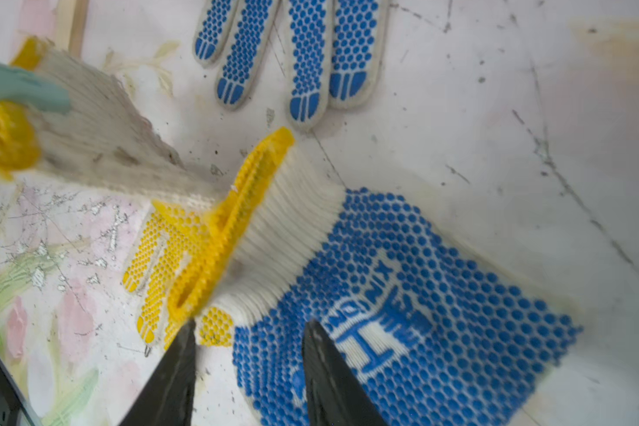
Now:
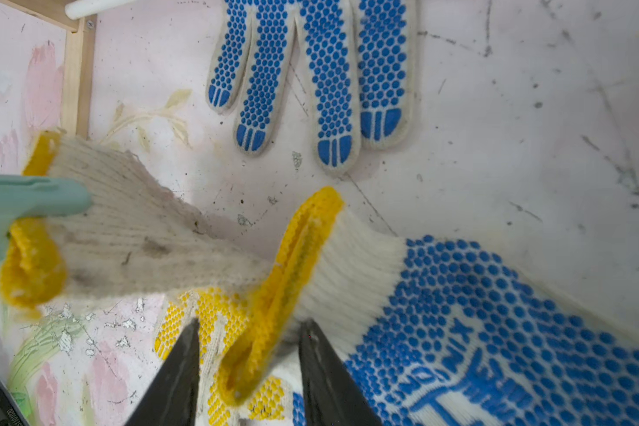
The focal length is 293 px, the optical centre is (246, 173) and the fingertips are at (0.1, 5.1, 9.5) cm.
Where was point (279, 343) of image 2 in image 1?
[231, 258]
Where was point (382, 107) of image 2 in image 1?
[351, 69]
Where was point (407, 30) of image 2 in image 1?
out of view
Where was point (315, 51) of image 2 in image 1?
[296, 11]
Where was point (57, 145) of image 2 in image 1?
[44, 51]
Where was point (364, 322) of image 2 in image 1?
[305, 254]
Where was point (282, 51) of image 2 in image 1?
[267, 9]
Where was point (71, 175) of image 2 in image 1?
[55, 81]
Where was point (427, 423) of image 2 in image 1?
[349, 352]
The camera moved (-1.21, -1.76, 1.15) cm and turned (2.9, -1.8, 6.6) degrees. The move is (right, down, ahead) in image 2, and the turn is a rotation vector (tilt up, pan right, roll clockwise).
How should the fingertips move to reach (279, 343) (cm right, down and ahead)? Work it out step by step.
In image 1: (231, 258)
Lens distortion: small
Without the rotation = (231, 258) rotated by (-2.9, 1.8, -6.6) degrees = (251, 275)
Shift in y = 275 − 343 = -68 px
Pixels from centre = 275 − 173 = 102 px
Depth = (focal length × move down − pixels from centre × move ahead) / shift = (293 × (-1.76) − 102 × 1.15) / (-68) = (-515.68 − 117.3) / (-68) = -632.98 / (-68) = 9.3 cm
Right of the camera ≈ 1.0 cm
Down from the camera ≈ 5.1 cm
Offset = (right, down, depth) − fingertips = (1.0, 5.1, 9.3) − (0.1, 5.1, 9.5) = (0.9, 0.0, -0.2) cm
Between the fingers? yes
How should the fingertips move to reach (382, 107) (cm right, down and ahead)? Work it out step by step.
In image 1: (351, 69)
Lens distortion: small
Without the rotation = (351, 69) rotated by (-2.9, 1.8, -6.6) degrees = (348, 73)
Shift in x = 348 − 382 = -34 px
Pixels from centre = 348 − 246 = 102 px
Depth = (focal length × move right − pixels from centre × move ahead) / shift = (293 × (-1.21) − 102 × 1.15) / (-34) = (-354.53 − 117.3) / (-34) = -471.83 / (-34) = 13.9 cm
Right of the camera ≈ 6.5 cm
Down from the camera ≈ -2.9 cm
Offset = (right, down, depth) − fingertips = (6.5, -2.9, 13.9) − (0.1, 5.1, 9.5) = (6.4, -8.0, 4.4) cm
Between the fingers? no
